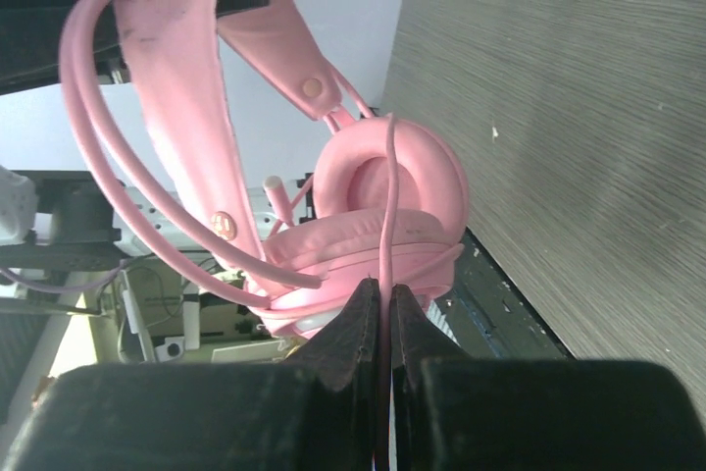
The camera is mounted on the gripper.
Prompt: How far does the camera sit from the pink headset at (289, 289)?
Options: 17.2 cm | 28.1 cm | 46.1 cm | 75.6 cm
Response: 17.2 cm

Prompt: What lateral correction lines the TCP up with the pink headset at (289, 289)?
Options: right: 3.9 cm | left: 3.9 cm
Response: left: 3.9 cm

